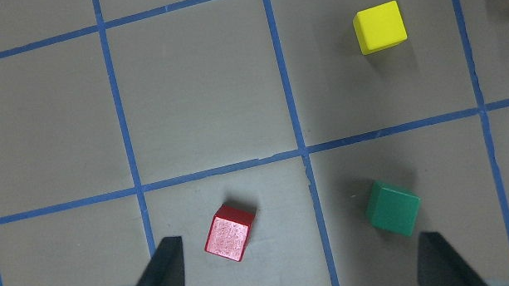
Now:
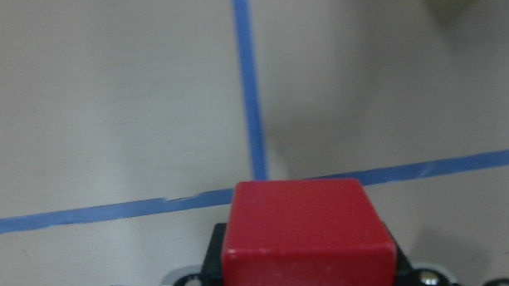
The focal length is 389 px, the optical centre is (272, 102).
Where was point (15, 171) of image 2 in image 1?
[188, 152]
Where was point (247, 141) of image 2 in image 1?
[293, 128]
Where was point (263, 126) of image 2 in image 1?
[299, 120]
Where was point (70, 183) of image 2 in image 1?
[213, 155]
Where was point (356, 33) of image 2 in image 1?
[337, 74]
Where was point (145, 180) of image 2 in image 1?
[247, 151]
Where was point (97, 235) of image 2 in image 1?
[226, 179]
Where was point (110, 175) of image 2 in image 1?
[231, 149]
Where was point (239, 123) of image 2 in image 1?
[288, 120]
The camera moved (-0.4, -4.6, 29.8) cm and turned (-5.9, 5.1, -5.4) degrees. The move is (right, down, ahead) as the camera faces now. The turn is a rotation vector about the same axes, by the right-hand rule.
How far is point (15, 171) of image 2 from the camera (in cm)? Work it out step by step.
Same point in image 1: (188, 152)
Lens distortion: small
Without the rotation = (188, 152) rotated by (5.9, -5.1, 5.4) degrees = (149, 103)
Disparity in x = 149 − 15 = 134 px
Pixels from centre = 149 − 272 = -123 px
Depth = (focal length × move right − pixels from centre × move ahead) ÷ disparity = (389 × (-0.4) − (-123) × 29.8) ÷ 134 = (-155.6 − (-3665.4)) ÷ 134 = 3509.8 ÷ 134 = 26.2 cm
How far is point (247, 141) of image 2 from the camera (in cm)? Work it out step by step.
Same point in image 1: (293, 128)
Lens distortion: small
Without the rotation = (293, 128) rotated by (5.9, -5.1, 5.4) degrees = (258, 88)
Disparity in y = 88 − 141 = -53 px
Pixels from centre = 88 − 102 = -14 px
Depth = (focal length × move down − pixels from centre × move ahead) ÷ disparity = (389 × (-4.6) − (-14) × 29.8) ÷ (-53) = (-1789.4 − (-417.2)) ÷ (-53) = -1372.2 ÷ (-53) = 25.9 cm
